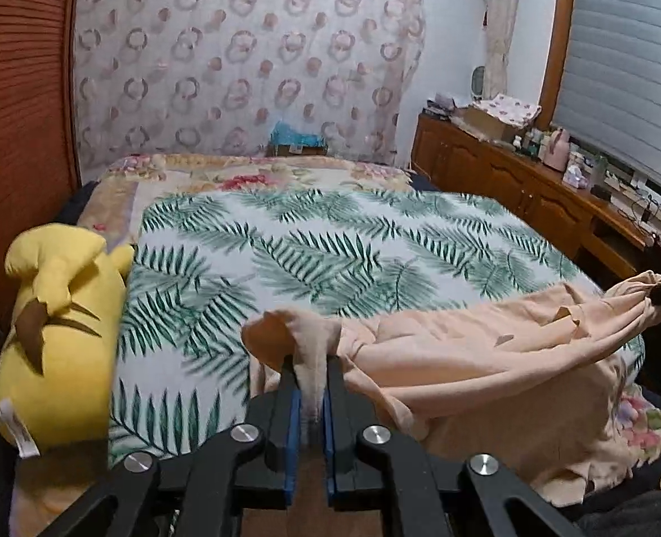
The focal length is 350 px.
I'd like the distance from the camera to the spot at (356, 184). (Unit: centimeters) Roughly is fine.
138 cm
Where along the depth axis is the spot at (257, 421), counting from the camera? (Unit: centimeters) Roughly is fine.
8 cm
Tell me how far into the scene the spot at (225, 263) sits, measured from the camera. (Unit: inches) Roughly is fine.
14 in
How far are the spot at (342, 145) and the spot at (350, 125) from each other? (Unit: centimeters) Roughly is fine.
14 cm
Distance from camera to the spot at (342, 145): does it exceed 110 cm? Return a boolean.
true
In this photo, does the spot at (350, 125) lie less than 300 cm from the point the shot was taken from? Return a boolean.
true
